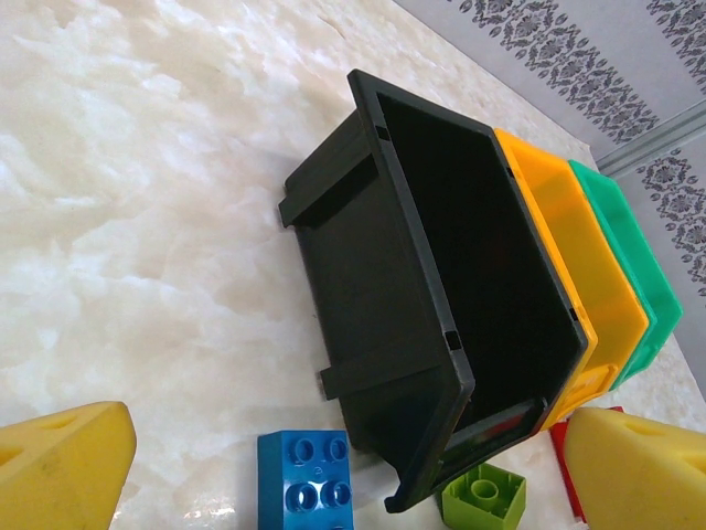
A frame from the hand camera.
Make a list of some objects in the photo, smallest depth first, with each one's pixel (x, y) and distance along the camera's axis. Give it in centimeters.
- black plastic bin: [451, 332]; 15.4 cm
- blue toy brick: [303, 476]; 16.2 cm
- green toy brick: [488, 497]; 21.6 cm
- yellow plastic bin: [616, 315]; 31.4 cm
- green plastic bin: [619, 225]; 41.5 cm

